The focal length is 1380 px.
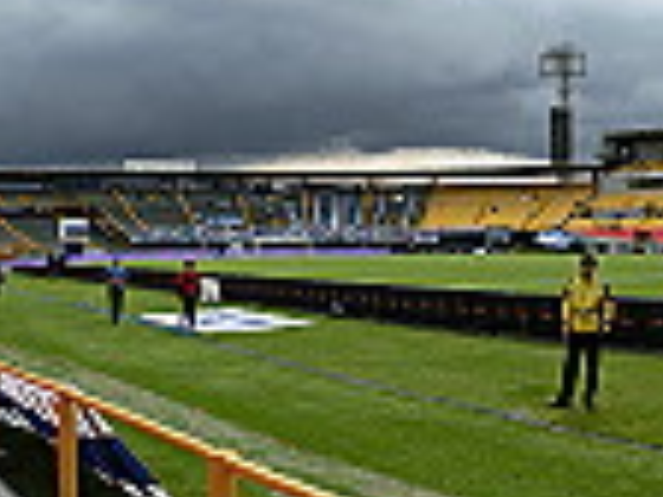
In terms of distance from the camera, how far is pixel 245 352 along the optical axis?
17.6 m

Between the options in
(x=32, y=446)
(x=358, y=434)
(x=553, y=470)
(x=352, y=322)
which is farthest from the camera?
(x=352, y=322)

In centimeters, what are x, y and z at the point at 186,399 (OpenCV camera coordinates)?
(-119, 137, 1294)

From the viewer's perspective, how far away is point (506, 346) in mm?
17942

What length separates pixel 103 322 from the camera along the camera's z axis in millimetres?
23719

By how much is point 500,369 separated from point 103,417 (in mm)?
9898

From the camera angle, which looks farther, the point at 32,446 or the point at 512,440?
the point at 512,440

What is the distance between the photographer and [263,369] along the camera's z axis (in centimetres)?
1542

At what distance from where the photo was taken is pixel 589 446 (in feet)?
31.6

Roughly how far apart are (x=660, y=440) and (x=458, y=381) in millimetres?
4304

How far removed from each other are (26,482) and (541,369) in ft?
29.8

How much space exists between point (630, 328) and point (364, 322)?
593 centimetres

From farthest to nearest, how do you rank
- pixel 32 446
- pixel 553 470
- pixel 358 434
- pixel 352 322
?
1. pixel 352 322
2. pixel 358 434
3. pixel 553 470
4. pixel 32 446

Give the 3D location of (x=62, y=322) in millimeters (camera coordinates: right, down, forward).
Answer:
(-4235, 1236, 24237)

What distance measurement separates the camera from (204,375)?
592 inches

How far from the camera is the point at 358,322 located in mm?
22263

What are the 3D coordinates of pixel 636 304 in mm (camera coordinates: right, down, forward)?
(3968, 717, 17128)

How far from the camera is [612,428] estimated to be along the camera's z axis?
34.5 ft

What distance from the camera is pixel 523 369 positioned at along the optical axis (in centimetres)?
1501

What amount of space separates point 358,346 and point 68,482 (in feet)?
40.3

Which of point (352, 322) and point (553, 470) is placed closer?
point (553, 470)

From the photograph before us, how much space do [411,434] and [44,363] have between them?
7770mm
